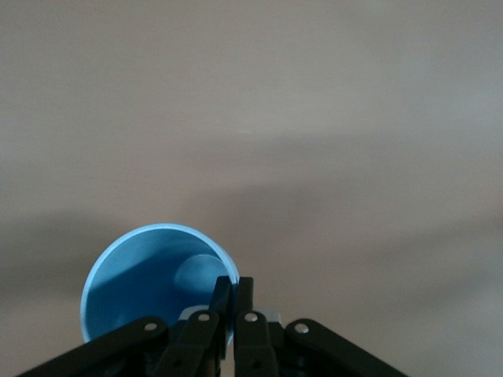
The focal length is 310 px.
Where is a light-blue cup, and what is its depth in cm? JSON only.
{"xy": [161, 270], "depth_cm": 19.3}
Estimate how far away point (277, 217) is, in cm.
37.6
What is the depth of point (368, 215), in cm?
43.2
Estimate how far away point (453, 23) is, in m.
0.439
